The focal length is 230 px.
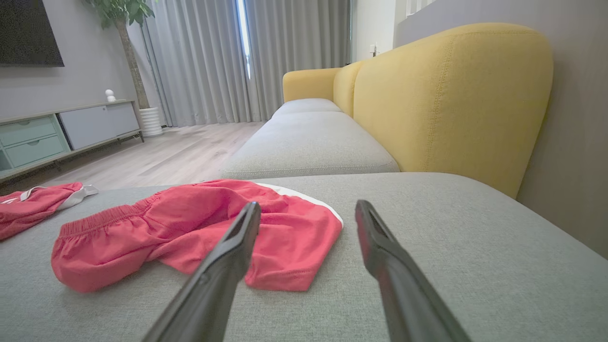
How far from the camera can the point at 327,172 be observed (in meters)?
0.67

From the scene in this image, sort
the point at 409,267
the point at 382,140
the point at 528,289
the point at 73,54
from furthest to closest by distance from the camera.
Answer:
the point at 73,54 → the point at 382,140 → the point at 528,289 → the point at 409,267

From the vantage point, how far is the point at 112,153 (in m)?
2.39

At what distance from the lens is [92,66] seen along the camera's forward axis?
8.083ft

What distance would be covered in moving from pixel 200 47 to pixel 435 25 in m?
3.32

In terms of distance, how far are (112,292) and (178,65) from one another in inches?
160.30

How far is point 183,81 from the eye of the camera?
11.443 feet

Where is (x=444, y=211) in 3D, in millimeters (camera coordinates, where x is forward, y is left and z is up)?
(344, -208, -32)

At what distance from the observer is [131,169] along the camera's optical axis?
1.88 meters

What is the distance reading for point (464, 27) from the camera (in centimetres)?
53.8

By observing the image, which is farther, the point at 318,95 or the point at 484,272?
the point at 318,95

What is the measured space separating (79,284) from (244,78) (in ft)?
12.32

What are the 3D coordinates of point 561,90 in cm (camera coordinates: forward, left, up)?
(52.7, -61.9, 23.8)

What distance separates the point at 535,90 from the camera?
0.52m

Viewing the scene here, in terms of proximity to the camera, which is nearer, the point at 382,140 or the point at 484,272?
the point at 484,272

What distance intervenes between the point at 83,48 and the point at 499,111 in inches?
141.17

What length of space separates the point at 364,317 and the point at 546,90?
0.70 metres

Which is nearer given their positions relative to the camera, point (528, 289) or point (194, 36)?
point (528, 289)

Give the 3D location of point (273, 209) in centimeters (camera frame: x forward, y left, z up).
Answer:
(31.6, 4.1, -2.7)

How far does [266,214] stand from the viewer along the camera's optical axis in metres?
0.29

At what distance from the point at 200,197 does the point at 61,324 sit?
174 millimetres

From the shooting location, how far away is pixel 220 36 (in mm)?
3250

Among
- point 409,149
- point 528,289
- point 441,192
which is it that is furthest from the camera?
point 409,149
